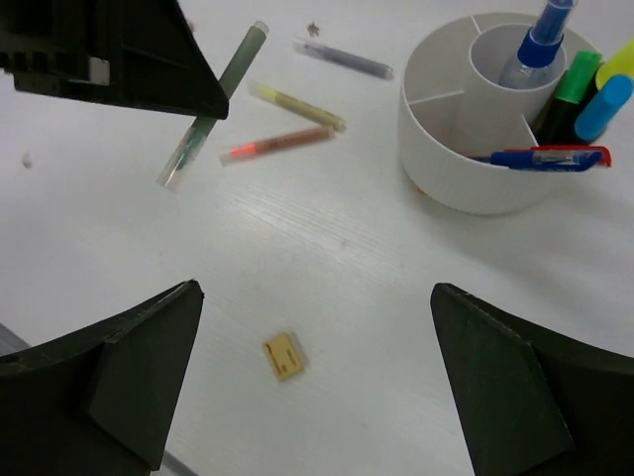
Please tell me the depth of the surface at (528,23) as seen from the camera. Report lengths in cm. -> 30.5
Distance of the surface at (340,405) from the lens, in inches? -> 11.7
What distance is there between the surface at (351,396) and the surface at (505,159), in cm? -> 20.4
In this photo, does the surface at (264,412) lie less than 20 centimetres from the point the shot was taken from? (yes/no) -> no
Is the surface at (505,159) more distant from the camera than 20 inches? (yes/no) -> no
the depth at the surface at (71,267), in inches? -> 14.6
